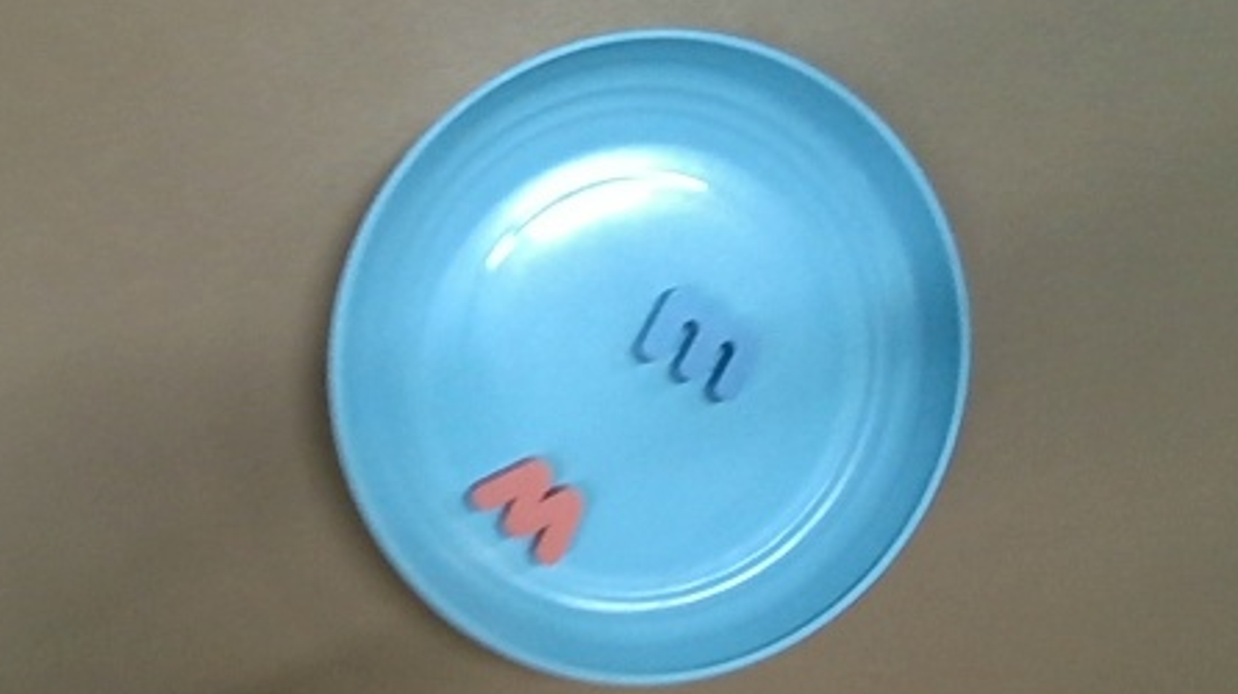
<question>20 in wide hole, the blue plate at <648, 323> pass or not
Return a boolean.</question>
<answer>True</answer>
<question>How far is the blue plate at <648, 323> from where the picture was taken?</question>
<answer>0.337 m</answer>
